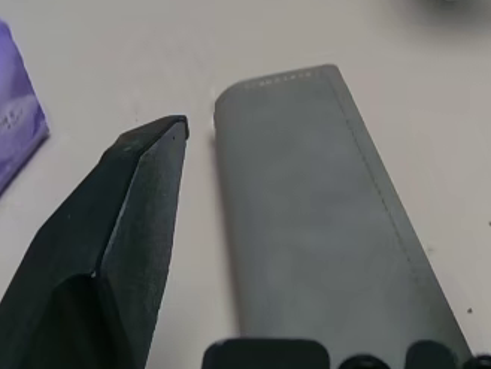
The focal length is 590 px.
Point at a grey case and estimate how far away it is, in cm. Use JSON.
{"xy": [332, 265], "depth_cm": 17.0}
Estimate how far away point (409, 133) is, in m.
0.260
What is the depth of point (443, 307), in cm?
16.2
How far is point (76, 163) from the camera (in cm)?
25.1
